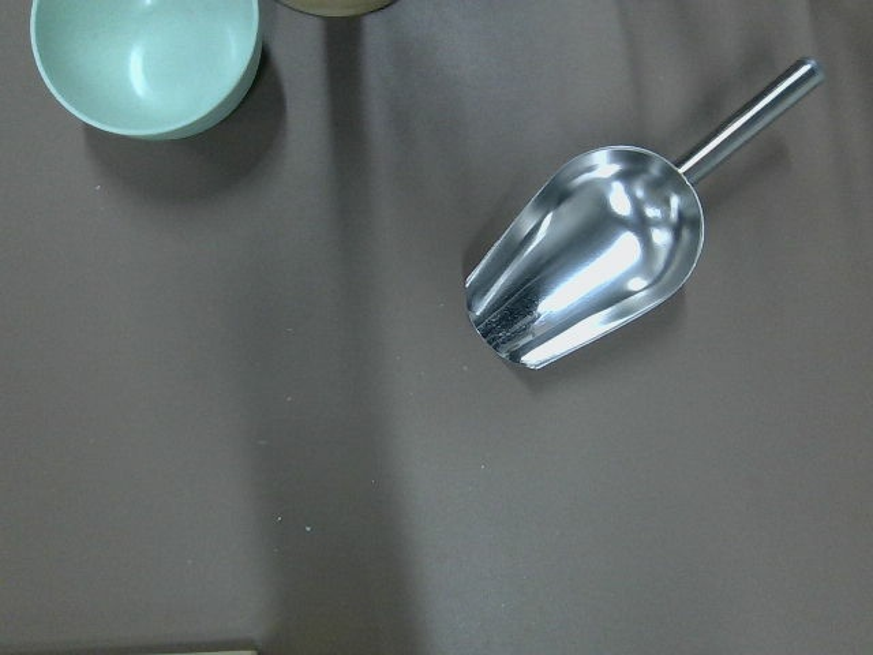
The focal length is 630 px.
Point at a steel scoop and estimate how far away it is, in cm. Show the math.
Pixel: (585, 258)
Opposite edges: (595, 150), (702, 249)
Size in pixels = sqrt((702 - 595)^2 + (249 - 150)^2) = 146 px
True size ≈ 8.3 cm
Distance from the camera = focal length * true size / size in pixels = 630 * 8.3 / 146 = 35.8 cm
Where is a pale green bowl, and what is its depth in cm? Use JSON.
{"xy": [143, 63], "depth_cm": 41.0}
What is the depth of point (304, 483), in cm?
40.2
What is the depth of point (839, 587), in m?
0.39
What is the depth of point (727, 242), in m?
0.40
